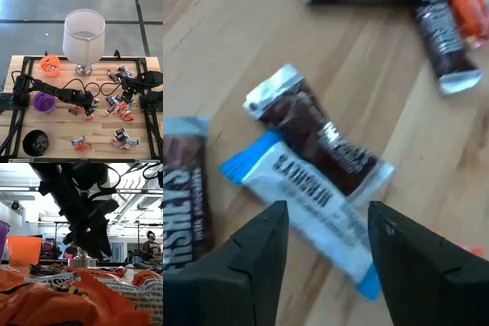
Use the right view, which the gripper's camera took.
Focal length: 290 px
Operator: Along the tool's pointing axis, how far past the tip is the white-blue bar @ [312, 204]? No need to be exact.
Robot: 1 inch
